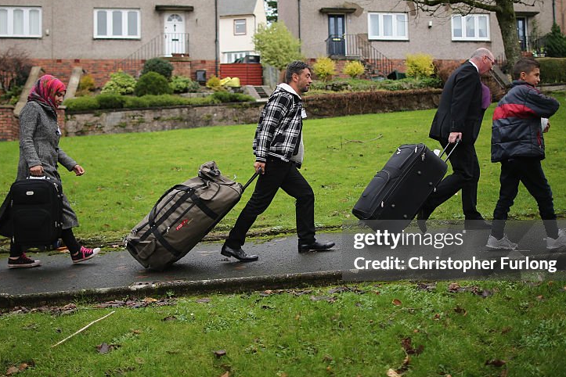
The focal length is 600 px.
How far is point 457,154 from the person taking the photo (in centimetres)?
667

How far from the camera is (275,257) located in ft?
20.9

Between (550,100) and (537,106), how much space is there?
145 millimetres

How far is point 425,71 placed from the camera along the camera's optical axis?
26478 mm

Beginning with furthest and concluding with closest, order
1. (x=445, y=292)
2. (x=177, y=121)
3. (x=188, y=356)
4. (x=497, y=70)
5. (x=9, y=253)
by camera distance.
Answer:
(x=497, y=70)
(x=177, y=121)
(x=9, y=253)
(x=445, y=292)
(x=188, y=356)

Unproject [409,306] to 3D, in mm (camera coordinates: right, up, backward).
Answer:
(934, -879, -4518)

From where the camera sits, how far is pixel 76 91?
2464 centimetres

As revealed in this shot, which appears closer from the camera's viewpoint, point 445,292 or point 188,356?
point 188,356

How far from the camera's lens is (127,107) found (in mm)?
19786

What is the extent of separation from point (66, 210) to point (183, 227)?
149cm

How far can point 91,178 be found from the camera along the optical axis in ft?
39.0

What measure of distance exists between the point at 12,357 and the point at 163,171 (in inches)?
335

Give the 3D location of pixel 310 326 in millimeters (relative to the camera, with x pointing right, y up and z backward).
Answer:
(191, -972, -4272)

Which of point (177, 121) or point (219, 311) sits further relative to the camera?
point (177, 121)

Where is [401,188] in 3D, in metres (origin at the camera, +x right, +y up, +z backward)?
(1.23, 0.00, -6.28)

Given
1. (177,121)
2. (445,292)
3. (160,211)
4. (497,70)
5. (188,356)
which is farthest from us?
(497,70)

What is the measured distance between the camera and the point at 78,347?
410 centimetres

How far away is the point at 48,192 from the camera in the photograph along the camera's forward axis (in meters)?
6.05

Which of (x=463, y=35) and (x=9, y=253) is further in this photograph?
(x=463, y=35)

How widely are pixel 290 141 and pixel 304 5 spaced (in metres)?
26.0

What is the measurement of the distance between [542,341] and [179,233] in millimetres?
3230

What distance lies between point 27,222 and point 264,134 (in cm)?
258

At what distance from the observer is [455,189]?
6709 millimetres
